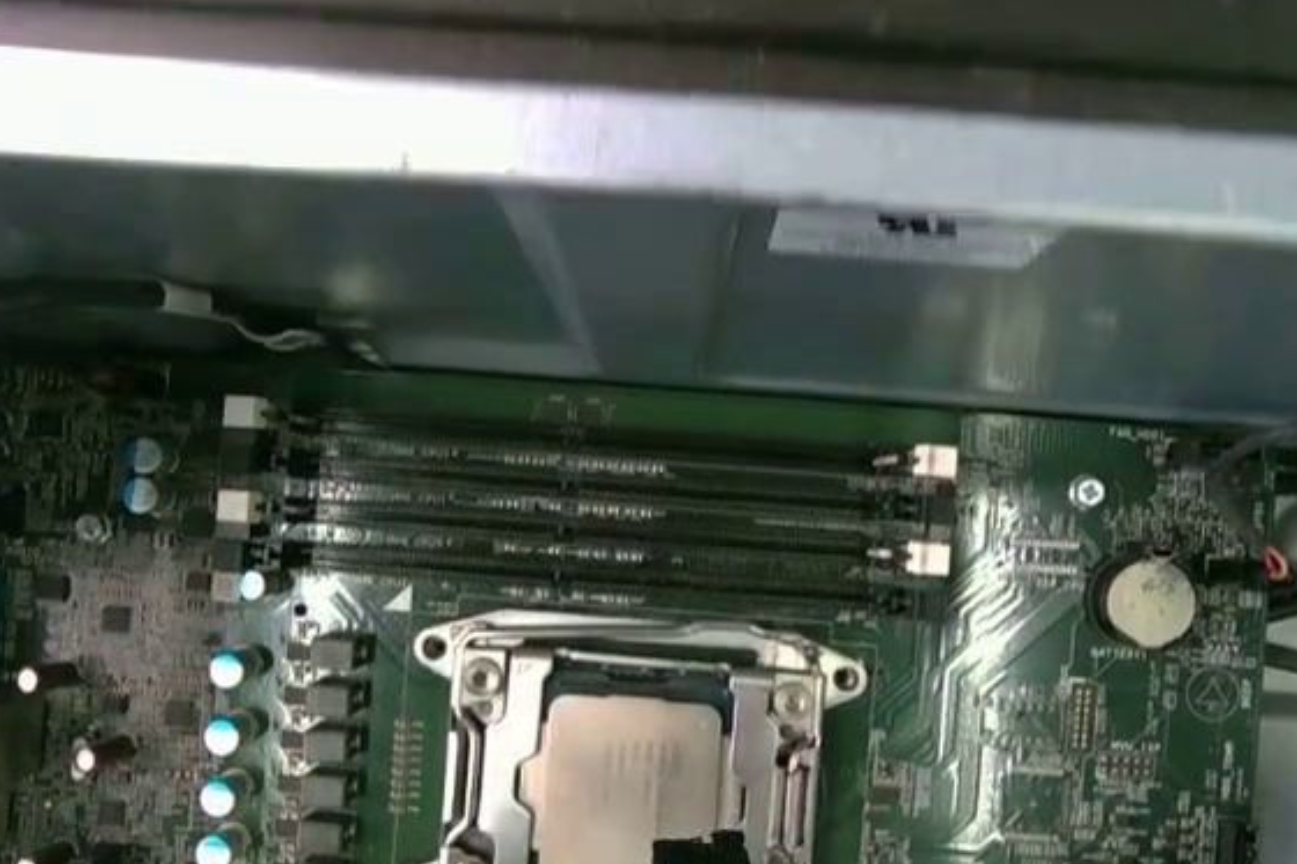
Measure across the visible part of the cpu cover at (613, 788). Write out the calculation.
Actual size ≈ 8.1 cm
Endpoints: (452, 779), (815, 800)
Size in pixels = √((815 - 452)² + (800 - 779)²) = 364 px
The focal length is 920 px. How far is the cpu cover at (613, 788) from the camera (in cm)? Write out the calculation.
Distance = focal length × actual size / size in pixels = 920 × 8.1 / 364 = 20.5 cm
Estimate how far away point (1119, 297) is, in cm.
11.8
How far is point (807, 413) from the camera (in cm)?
20.8
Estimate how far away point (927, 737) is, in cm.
21.0
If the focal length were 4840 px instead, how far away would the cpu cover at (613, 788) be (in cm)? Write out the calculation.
Distance = focal length × actual size / size in pixels = 4840 × 8.1 / 364 = 107.7 cm
